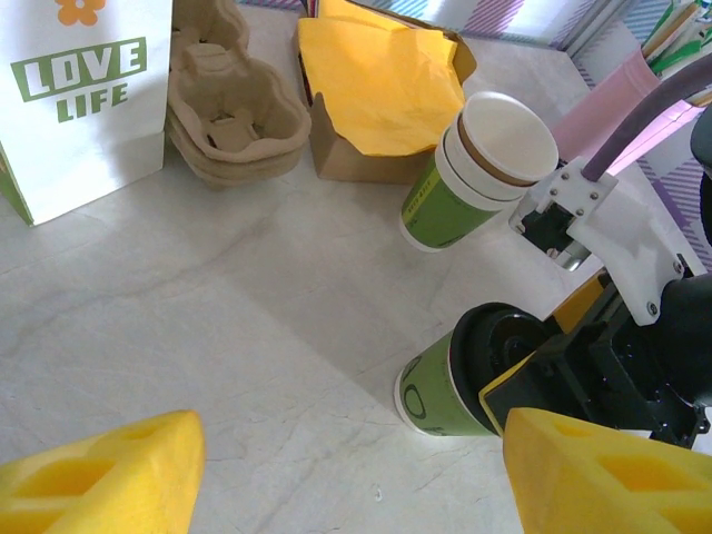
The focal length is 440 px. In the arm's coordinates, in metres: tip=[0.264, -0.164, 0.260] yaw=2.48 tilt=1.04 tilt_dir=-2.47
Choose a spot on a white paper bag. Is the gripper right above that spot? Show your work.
White paper bag: pixel (82, 63)
Where the gripper would land: (216, 496)
Offset right in the image ≈ -0.121 m
Offset up in the image ≈ 0.207 m
Image right, in the arm's axes = (cos(yaw), sin(yaw)) = (cos(2.48), sin(2.48)) = (-0.789, 0.614)
Image up, in the arm's axes = (-sin(yaw), cos(yaw)) = (-0.614, -0.789)
Move = offset right × image right + offset up × image up = -0.121 × (-0.789, 0.614) + 0.207 × (-0.614, -0.789) = (-0.032, -0.238) m
Target = tip + move = (0.264, -0.164) + (-0.032, -0.238) = (0.232, -0.402) m
Distance to move = √((-0.032)² + (-0.238)²) = 0.240 m
Lined up (within 0.02 m)? 0.240 ≥ 0.02, so no
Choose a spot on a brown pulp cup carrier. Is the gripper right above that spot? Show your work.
Brown pulp cup carrier: pixel (238, 122)
Where the gripper would land: (216, 496)
Offset right in the image ≈ -0.029 m (measured parallel to the ground, though from here the point appears right of the landing spot)
Offset up in the image ≈ 0.298 m
Image right, in the arm's axes = (cos(yaw), sin(yaw)) = (cos(2.48), sin(2.48)) = (-0.789, 0.614)
Image up, in the arm's axes = (-sin(yaw), cos(yaw)) = (-0.614, -0.789)
Move = offset right × image right + offset up × image up = -0.029 × (-0.789, 0.614) + 0.298 × (-0.614, -0.789) = (-0.160, -0.253) m
Target = tip + move = (0.264, -0.164) + (-0.160, -0.253) = (0.104, -0.417) m
Distance to move = √((-0.160)² + (-0.253)²) = 0.299 m
Lined up (within 0.02 m)? 0.299 ≥ 0.02, so no
